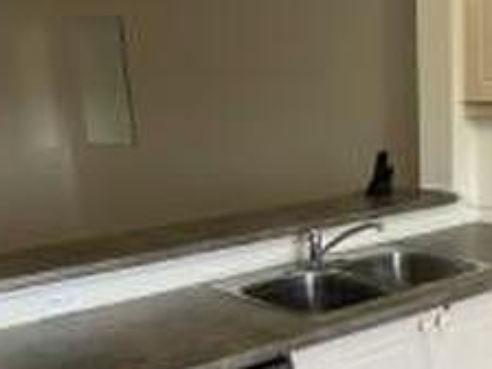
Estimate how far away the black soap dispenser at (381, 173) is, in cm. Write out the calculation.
Edge pixels: (387, 150), (373, 198)
Physical size ≈ 19.1 cm
Size in pixels = √((387 - 373)² + (198 - 150)²) = 50 px
Focal length ≈ 830 px
Depth = focal length · physical size / size in pixels = 830 · 19.1 / 50 = 317.1 cm
